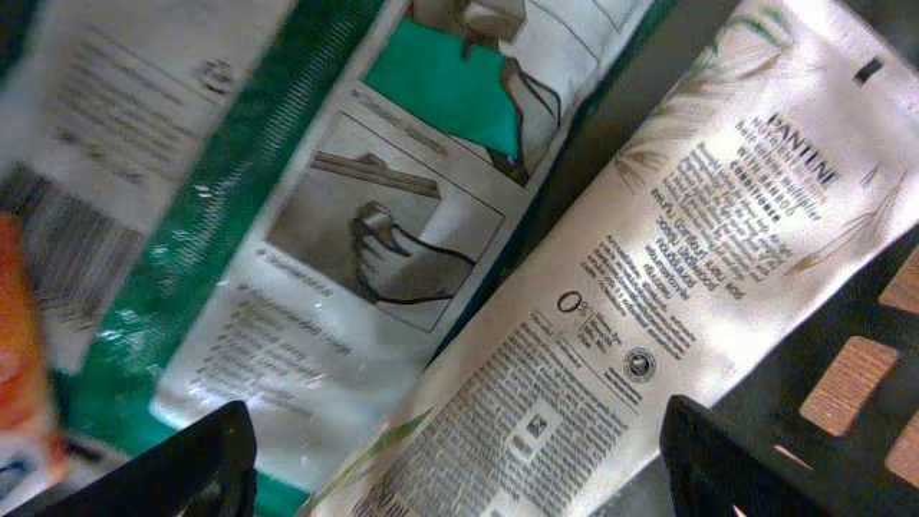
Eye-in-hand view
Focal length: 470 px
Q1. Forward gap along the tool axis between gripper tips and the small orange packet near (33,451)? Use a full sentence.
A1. Counting only the direction the gripper points, the small orange packet near (33,451) is ahead of the jaw tips by 1.3 centimeters.

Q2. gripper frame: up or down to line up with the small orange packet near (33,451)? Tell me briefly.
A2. Move the gripper down.

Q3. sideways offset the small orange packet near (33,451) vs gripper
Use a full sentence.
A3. The arm's lateral step to align the jaws with the small orange packet near (33,451) is 10.7 centimeters to the left.

